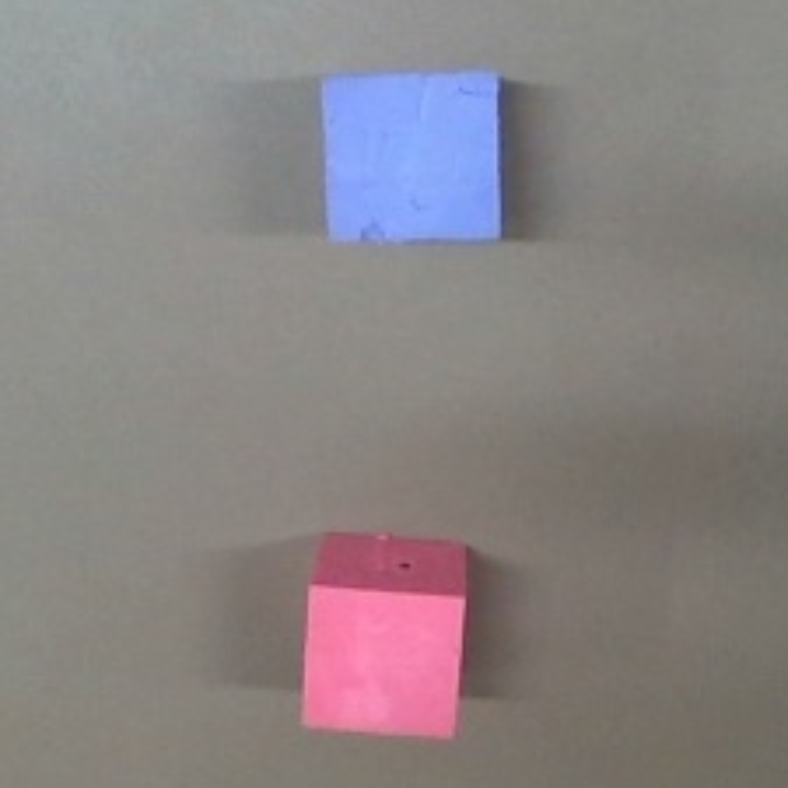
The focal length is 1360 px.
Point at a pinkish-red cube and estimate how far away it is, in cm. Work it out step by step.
Position in the image: (379, 649)
Edges: (376, 732), (393, 537)
Size in pixels = sqrt((393 - 376)^2 + (732 - 537)^2) = 196 px
Physical size: about 7.9 cm
Depth = focal length * physical size / size in pixels = 1360 * 7.9 / 196 = 54.8 cm
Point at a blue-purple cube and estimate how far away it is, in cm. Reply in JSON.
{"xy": [415, 159], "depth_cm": 47.8}
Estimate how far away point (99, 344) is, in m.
0.55
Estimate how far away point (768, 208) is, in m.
0.54
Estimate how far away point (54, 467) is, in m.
0.56
